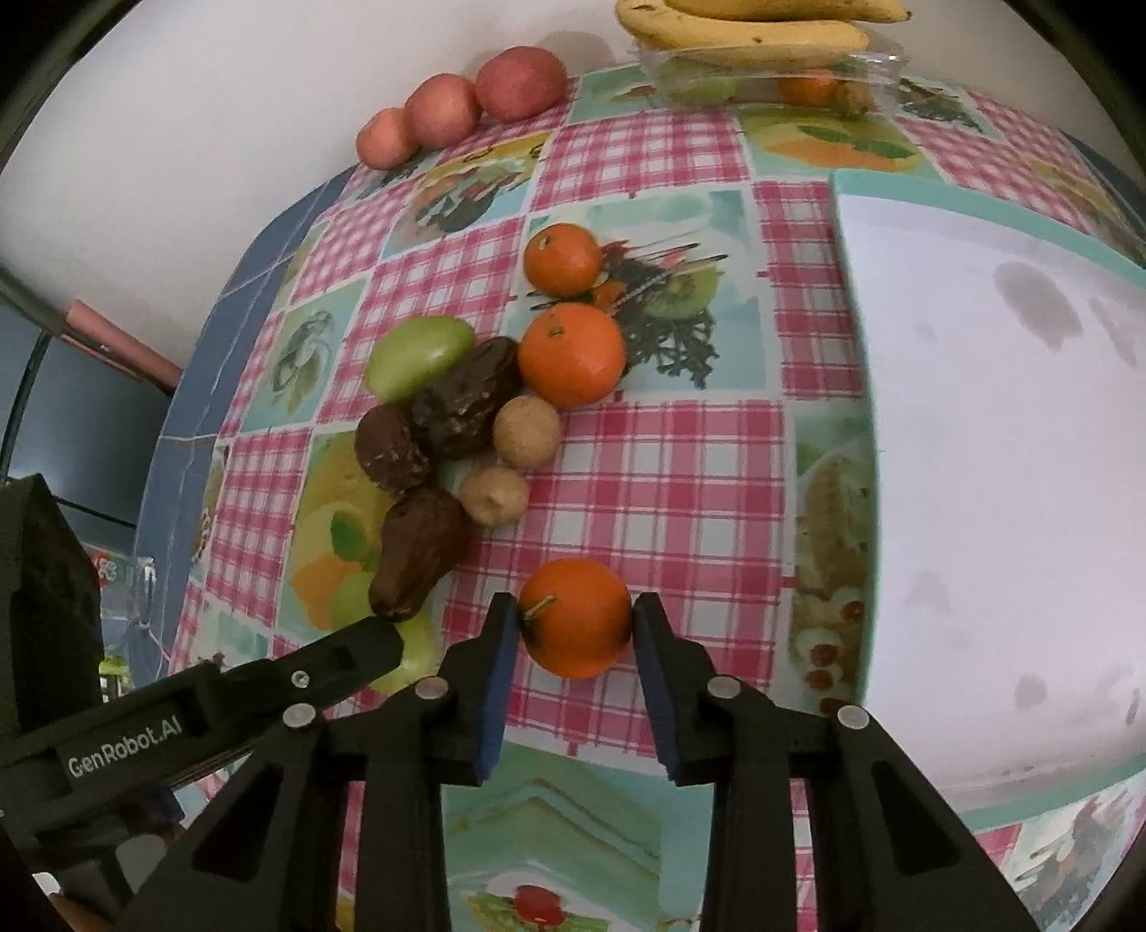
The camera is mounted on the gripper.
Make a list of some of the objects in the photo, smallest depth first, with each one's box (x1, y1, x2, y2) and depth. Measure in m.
dark brown dried date: [369, 487, 475, 622], 0.140 m
dark brown dried date: [409, 337, 522, 460], 0.153 m
dark brown dried date: [354, 404, 431, 495], 0.164 m
green oval fruit: [364, 315, 476, 403], 0.170 m

